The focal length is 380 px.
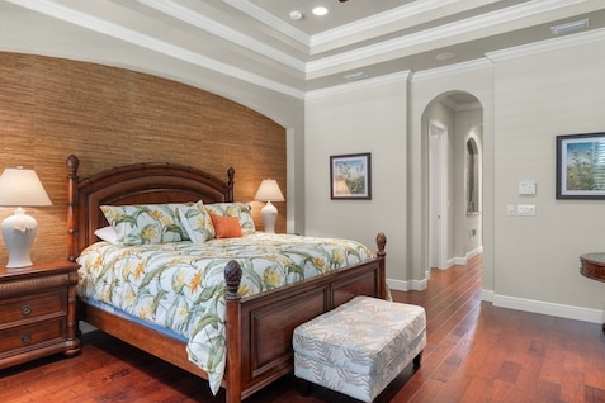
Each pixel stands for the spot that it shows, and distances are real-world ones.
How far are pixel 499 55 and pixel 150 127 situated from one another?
12.8 feet

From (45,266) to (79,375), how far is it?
2.79 feet

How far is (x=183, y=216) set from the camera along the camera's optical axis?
3711 millimetres

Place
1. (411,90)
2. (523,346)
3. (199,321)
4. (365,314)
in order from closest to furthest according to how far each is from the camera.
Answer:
(199,321) → (365,314) → (523,346) → (411,90)

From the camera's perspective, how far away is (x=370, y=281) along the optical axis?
3409mm

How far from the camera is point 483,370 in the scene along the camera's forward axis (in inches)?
108

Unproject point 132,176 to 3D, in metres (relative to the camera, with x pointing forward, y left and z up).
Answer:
(3.79, 1.72, 0.25)

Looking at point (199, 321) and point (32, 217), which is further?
point (32, 217)

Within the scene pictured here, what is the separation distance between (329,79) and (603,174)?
3.25 metres

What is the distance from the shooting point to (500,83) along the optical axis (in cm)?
430

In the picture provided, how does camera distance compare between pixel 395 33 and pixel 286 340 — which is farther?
pixel 395 33

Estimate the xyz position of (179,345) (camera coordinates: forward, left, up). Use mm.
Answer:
(2343, 770, -897)

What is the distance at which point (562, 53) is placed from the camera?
393 centimetres

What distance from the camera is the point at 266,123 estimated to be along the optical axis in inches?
216

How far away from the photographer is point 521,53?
4139 millimetres

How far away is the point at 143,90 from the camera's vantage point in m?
3.97

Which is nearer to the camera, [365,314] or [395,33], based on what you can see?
[365,314]

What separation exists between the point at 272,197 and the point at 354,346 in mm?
3051

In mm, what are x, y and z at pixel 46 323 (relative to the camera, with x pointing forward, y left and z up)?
(2795, 1923, -917)

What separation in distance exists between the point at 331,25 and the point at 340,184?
7.10 ft

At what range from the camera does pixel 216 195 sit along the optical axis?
4.64m

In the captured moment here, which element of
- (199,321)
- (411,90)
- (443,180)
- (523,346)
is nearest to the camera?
(199,321)

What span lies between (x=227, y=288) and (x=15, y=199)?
1.84 m
